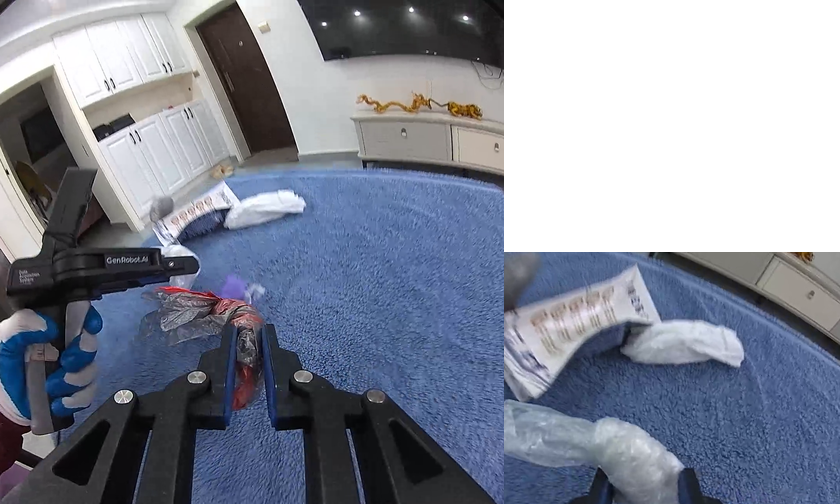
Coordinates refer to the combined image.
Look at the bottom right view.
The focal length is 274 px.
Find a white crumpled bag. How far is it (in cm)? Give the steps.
Location: (686, 343)
Edge pixels: (682, 364), (683, 319)
Size in pixels = sqrt((683 - 682)**2 + (364 - 319)**2) = 45 px
True size ~ 3.8 cm
Distance from the camera = focal length * true size / size in pixels = 274 * 3.8 / 45 = 23.1 cm
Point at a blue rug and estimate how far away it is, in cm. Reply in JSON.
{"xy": [739, 416], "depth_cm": 22.2}
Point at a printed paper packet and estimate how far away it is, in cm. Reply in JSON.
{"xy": [570, 322], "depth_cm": 16.6}
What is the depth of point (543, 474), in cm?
14.5
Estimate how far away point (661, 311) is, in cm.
27.4
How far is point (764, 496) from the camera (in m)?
0.185
